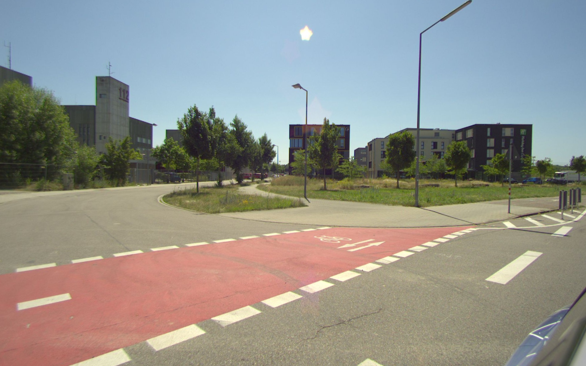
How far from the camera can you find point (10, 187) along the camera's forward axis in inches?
932

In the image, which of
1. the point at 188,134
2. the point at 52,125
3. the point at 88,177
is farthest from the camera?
the point at 88,177

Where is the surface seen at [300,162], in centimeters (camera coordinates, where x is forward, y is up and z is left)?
(7258, 461, -175)

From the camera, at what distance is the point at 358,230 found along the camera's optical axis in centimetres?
894

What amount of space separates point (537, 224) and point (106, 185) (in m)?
33.8

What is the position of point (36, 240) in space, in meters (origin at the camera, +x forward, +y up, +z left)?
(7.12, -1.28, 5.89)

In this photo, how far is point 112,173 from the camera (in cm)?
3493

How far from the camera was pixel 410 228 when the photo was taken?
31.0 ft

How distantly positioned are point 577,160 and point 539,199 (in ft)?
180

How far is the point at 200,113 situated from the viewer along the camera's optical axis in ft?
75.5

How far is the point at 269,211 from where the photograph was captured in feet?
44.5

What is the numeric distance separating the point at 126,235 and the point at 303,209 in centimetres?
795

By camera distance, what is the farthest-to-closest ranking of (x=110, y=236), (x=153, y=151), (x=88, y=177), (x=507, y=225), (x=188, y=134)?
(x=153, y=151) → (x=88, y=177) → (x=188, y=134) → (x=507, y=225) → (x=110, y=236)

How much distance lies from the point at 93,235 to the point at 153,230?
1.39m

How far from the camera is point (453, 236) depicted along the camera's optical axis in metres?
8.03

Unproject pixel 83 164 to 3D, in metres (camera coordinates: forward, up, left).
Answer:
(28.13, 1.65, 19.05)

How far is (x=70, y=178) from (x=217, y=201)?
1815 centimetres

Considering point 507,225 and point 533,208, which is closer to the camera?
point 507,225

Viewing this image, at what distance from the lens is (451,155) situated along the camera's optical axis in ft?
148

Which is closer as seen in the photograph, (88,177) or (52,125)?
(52,125)

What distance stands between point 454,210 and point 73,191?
26949mm

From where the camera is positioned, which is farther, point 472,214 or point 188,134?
point 188,134

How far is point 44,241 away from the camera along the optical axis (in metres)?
7.10
